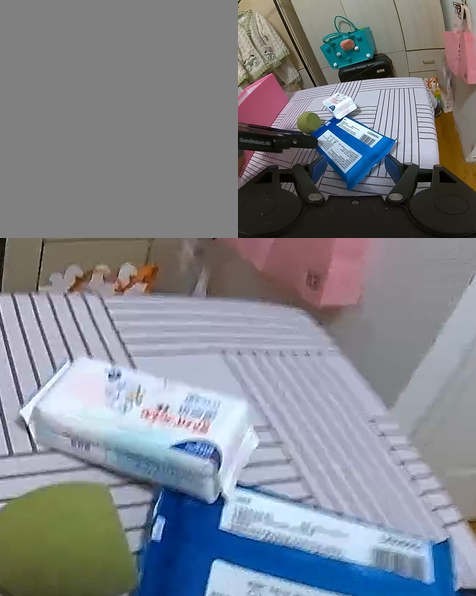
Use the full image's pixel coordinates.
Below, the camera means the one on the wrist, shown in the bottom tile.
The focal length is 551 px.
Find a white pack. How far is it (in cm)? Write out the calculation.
Pixel: (142, 430)
Opposite edges: (38, 392), (249, 457)
Apparent size = sqrt((249 - 38)^2 + (457 - 392)^2) = 221 px
Actual size ≈ 8.9 cm
Depth = focal length * actual size / apparent size = 551 * 8.9 / 221 = 22.2 cm
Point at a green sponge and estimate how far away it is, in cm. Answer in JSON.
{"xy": [50, 547], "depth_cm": 16.1}
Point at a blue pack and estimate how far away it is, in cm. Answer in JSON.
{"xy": [282, 584], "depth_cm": 19.1}
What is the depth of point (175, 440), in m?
0.201
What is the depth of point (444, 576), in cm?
20.4
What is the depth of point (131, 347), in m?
0.283
